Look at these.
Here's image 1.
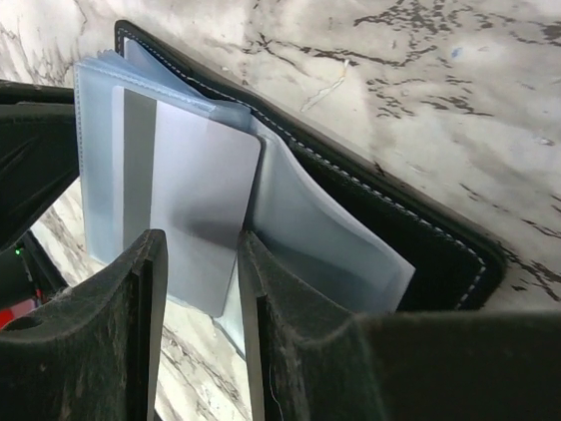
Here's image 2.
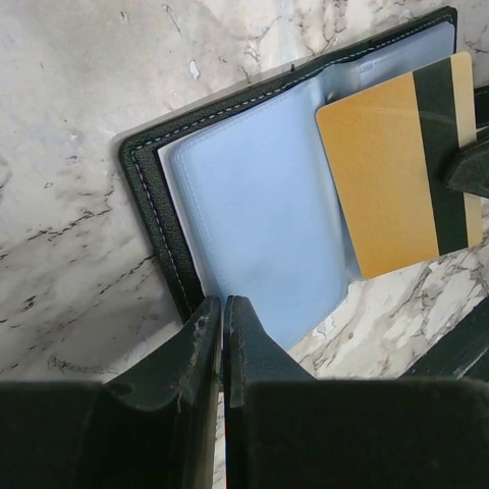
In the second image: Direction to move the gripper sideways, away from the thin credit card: left.
